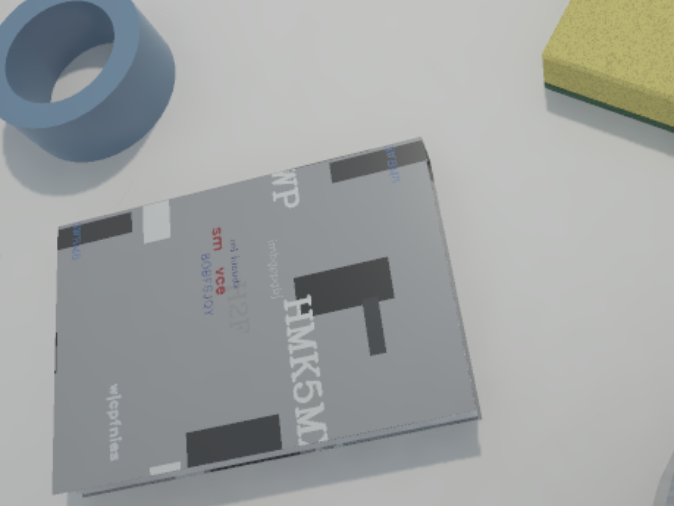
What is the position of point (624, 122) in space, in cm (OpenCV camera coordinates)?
(16.4, -7.4, 43.3)

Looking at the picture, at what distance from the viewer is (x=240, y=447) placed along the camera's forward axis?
404mm

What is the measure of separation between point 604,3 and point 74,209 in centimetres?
35.0

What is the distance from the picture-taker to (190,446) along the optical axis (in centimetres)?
41.2

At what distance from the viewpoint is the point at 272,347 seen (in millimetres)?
417

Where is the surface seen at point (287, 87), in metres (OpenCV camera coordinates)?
(-0.032, -0.107, 0.504)

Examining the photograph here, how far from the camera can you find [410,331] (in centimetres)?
39.9

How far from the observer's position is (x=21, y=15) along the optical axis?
52.2 centimetres

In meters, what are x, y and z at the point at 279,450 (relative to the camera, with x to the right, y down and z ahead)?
(-0.029, 0.101, 0.411)

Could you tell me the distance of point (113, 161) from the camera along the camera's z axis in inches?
20.57

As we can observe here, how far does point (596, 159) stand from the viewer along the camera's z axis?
430 mm

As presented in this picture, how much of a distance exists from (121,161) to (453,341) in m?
0.26

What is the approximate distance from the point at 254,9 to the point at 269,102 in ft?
0.25

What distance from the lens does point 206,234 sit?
451 millimetres

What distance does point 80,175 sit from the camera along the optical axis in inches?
20.70
